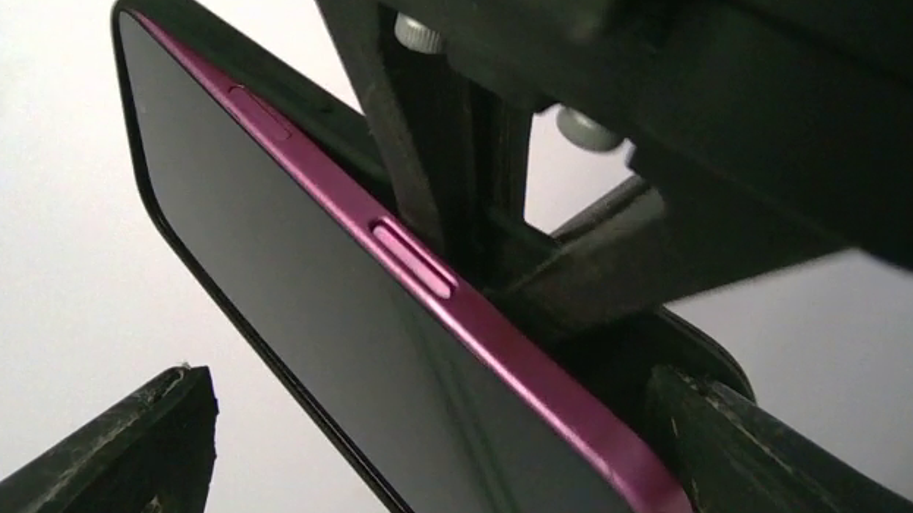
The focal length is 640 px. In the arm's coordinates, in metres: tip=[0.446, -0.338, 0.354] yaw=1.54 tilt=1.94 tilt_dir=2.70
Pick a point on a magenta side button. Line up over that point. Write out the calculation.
Magenta side button: pixel (411, 258)
Spot straight below the gripper: (446, 416)
Error right in the picture ≈ 0.014 m, ignoring height (the point only appears left of the landing spot because of the viewpoint)
Error up in the picture ≈ -0.004 m
Picture right, in the arm's axes = (cos(yaw), sin(yaw)) = (cos(1.54), sin(1.54)) = (0.031, 1.000)
Picture up, in the arm's axes = (-sin(yaw), cos(yaw)) = (-1.000, 0.031)
Move = error right · picture right + error up · picture up = 0.014 · (0.031, 1.000) + (-0.004) · (-1.000, 0.031) = (0.004, 0.014) m
Goal = tip + move = (0.446, -0.338) + (0.004, 0.014) = (0.450, -0.324) m
Length of the move = √(0.004² + 0.014²) = 0.015 m
Already lined up (within 0.02 m)? 0.015 < 0.02, so yes
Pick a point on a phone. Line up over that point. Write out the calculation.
Phone: pixel (479, 441)
Spot straight below the gripper: (446, 416)
Error right in the picture ≈ 0.000 m
Error up in the picture ≈ 0.005 m, ignoring height (the point only appears below the landing spot because of the viewpoint)
Picture right, in the arm's axes = (cos(yaw), sin(yaw)) = (cos(1.54), sin(1.54)) = (0.031, 1.000)
Picture up, in the arm's axes = (-sin(yaw), cos(yaw)) = (-1.000, 0.031)
Move = error right · picture right + error up · picture up = 0.000 · (0.031, 1.000) + 0.005 · (-1.000, 0.031) = (-0.005, 0.000) m
Goal = tip + move = (0.446, -0.338) + (-0.005, 0.000) = (0.441, -0.338) m
Length of the move = √((-0.005)² + 0.000²) = 0.005 m
Already lined up (within 0.02 m)? 0.005 < 0.02, so yes
